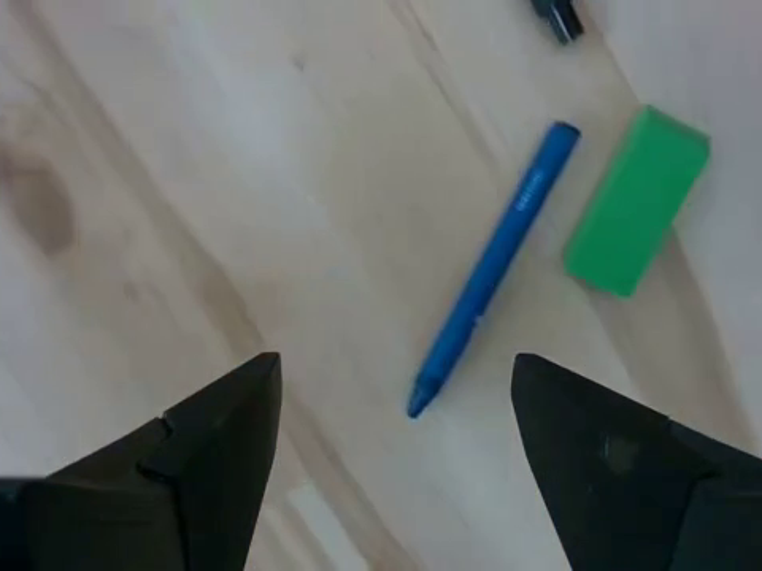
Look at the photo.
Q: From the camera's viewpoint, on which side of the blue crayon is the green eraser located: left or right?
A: Right
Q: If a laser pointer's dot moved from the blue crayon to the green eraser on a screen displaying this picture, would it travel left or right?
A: Right
